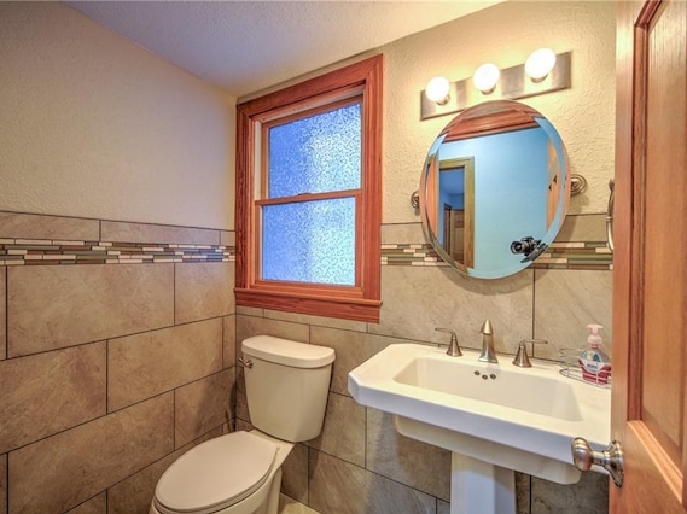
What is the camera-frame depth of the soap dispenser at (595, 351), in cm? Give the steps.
Opposite edges: (587, 324), (600, 385)
Actual size across the line of sight: about 19.0 cm
Apparent size = sqrt((600 - 587)^2 + (385 - 324)^2) = 62 px
Focal length: about 320 px
Depth = focal length * actual size / apparent size = 320 * 19.0 / 62 = 98.1 cm
